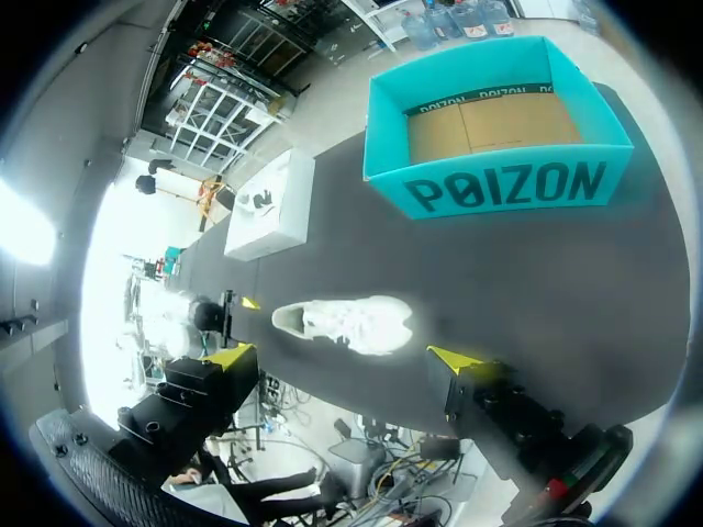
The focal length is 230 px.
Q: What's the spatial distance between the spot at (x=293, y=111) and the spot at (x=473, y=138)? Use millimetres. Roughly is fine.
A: 3395 mm
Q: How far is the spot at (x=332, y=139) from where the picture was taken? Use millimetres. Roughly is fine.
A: 2037 mm
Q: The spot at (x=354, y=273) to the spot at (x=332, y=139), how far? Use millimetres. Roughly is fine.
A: 1981 mm
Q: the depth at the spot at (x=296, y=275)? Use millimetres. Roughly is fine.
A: 635 mm
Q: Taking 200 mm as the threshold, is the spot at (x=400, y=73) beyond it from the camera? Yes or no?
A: yes
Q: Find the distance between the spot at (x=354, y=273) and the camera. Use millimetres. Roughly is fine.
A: 501 mm
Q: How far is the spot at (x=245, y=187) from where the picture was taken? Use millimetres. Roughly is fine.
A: 802 mm
